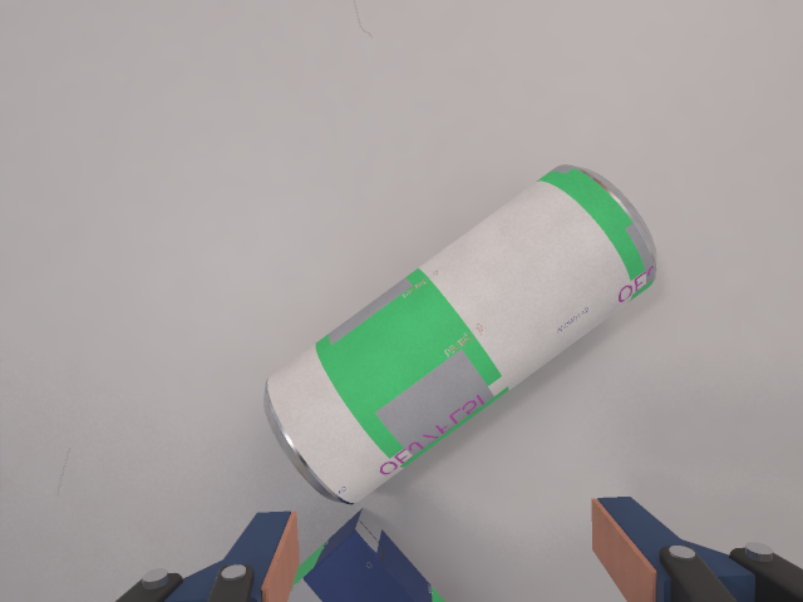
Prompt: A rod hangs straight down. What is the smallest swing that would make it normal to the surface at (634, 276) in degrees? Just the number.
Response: 45

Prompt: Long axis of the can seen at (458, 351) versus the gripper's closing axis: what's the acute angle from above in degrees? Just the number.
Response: 34

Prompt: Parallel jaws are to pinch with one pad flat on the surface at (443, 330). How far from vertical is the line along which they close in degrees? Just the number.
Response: 8

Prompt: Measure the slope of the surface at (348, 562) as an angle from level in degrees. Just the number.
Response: 0

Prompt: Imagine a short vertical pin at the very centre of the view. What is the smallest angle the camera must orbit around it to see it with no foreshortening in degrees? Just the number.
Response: 86

